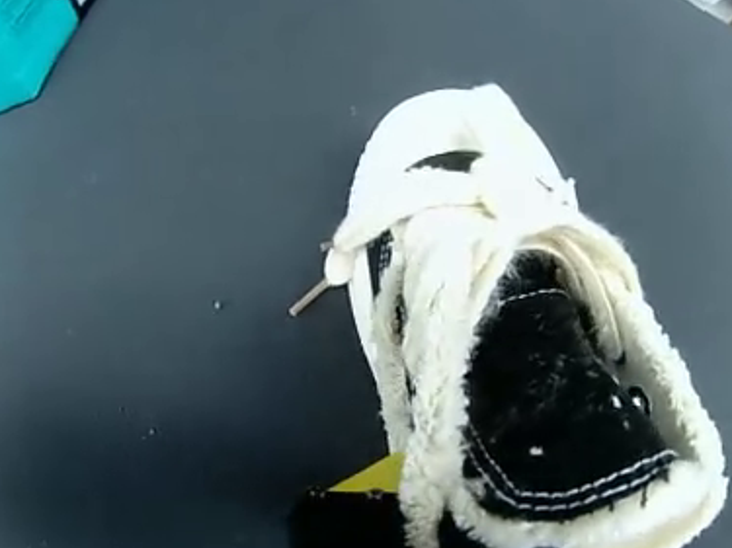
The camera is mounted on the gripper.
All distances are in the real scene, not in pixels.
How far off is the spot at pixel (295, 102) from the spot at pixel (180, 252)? Around 3.8 inches.
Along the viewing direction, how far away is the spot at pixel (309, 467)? Around 6.2 inches.
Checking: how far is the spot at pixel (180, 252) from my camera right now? Around 7.2 inches.
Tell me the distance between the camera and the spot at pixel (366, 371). Around 6.6 inches.
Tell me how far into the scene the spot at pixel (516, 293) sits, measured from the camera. Around 3.7 inches.
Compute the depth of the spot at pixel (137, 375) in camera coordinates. Around 6.6 inches.
